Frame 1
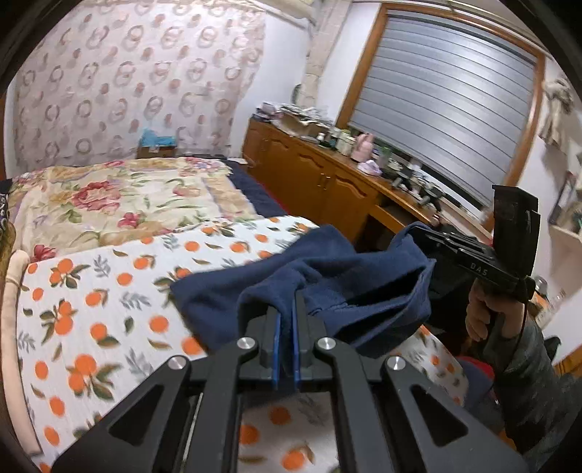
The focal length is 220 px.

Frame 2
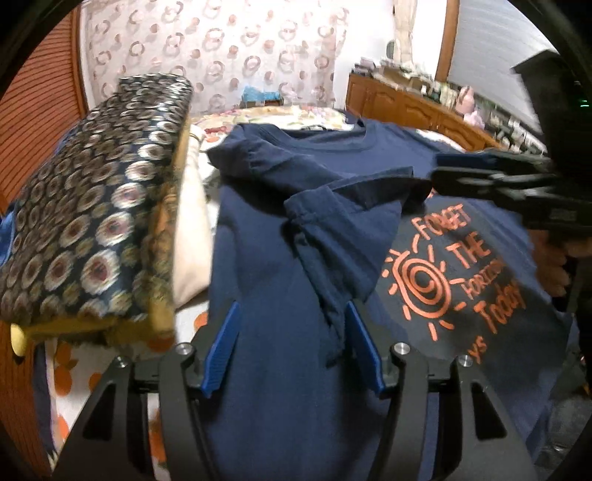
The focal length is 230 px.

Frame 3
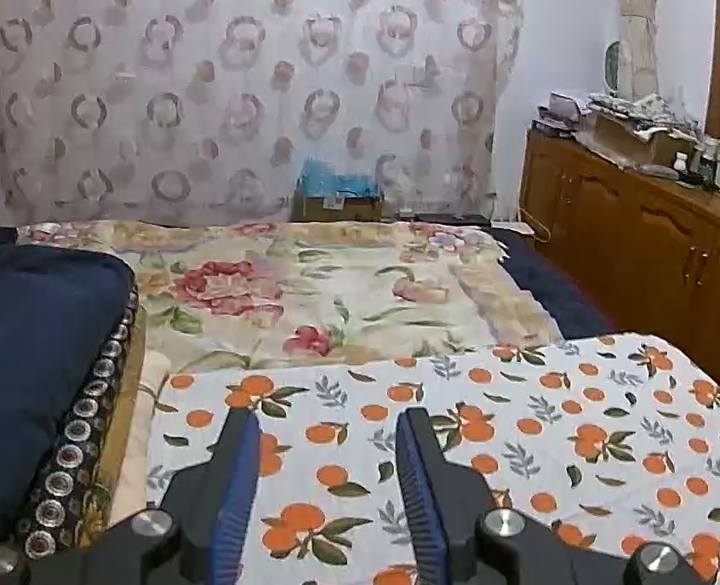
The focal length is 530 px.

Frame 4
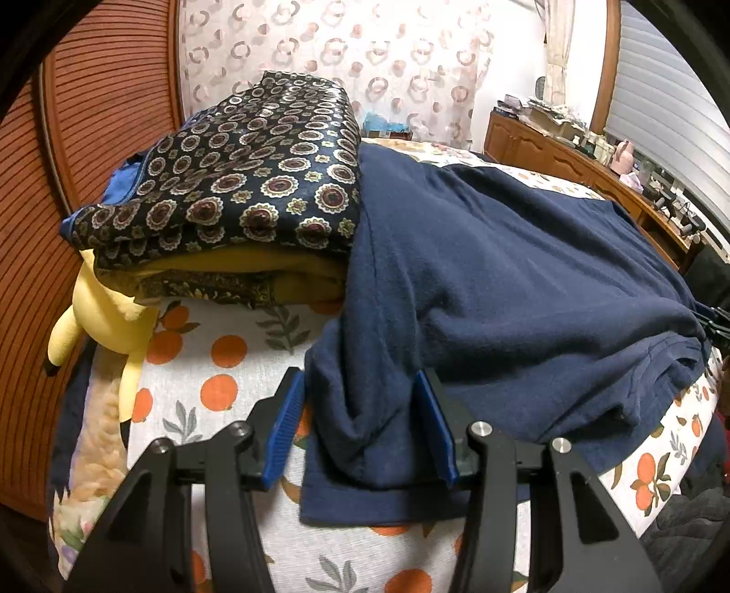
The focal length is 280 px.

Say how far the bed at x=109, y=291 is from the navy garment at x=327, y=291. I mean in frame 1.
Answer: 9.3 inches
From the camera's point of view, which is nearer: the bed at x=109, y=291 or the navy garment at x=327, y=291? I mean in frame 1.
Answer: the navy garment
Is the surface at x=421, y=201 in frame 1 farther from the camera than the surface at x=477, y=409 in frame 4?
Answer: yes
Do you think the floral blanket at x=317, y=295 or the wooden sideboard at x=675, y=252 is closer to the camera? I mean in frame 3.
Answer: the floral blanket
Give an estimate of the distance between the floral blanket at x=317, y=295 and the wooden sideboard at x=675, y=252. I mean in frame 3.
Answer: 45.6 inches
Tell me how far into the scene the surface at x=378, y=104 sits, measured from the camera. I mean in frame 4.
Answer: 65.8 inches
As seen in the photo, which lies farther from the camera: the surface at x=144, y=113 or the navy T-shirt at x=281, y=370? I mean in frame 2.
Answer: the surface at x=144, y=113
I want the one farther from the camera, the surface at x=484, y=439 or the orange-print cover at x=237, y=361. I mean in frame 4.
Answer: the orange-print cover at x=237, y=361
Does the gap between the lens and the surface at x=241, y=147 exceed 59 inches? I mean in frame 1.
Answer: yes
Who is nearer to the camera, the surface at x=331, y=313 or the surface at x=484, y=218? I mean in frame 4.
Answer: the surface at x=331, y=313
